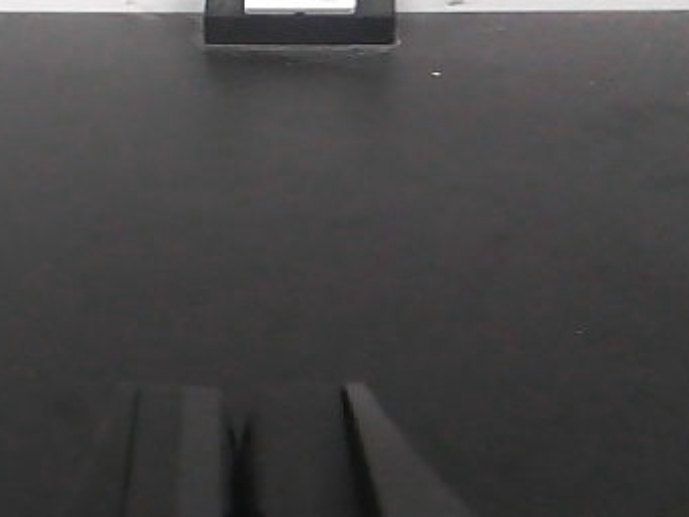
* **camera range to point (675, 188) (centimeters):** 55.6
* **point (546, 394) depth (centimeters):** 39.4
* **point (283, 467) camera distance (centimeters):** 10.0
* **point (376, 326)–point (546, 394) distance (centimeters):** 7.5
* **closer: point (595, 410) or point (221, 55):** point (595, 410)
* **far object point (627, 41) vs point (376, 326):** point (627, 41)
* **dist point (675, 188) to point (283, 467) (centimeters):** 49.4
